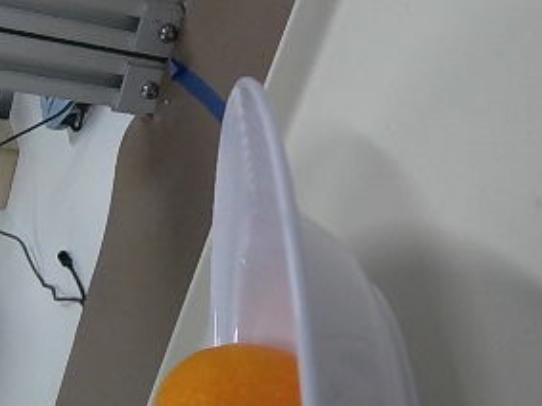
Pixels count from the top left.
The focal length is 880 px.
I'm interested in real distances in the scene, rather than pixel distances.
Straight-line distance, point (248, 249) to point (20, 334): 0.652 m.
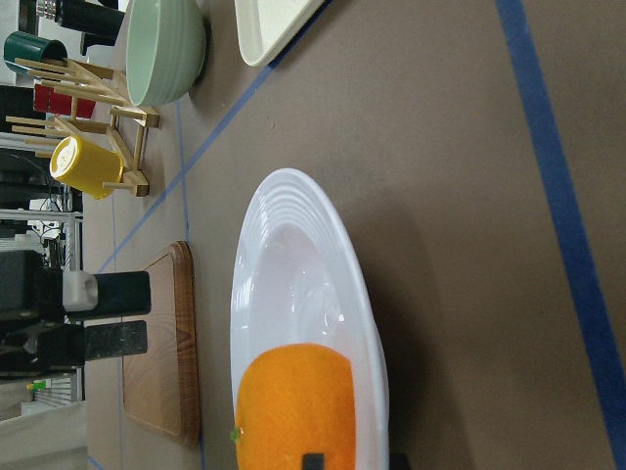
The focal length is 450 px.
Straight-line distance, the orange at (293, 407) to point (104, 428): 0.876 m.
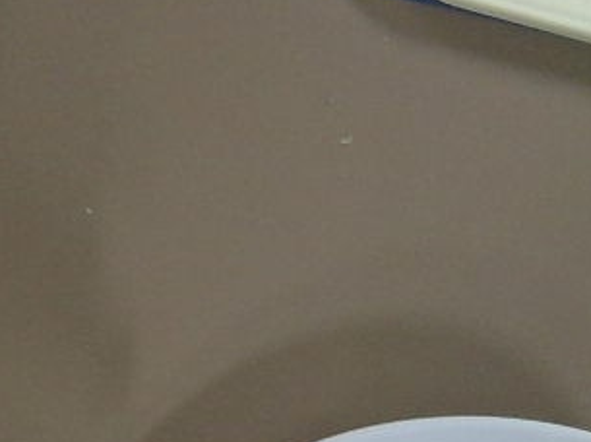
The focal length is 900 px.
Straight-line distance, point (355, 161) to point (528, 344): 0.075 m.
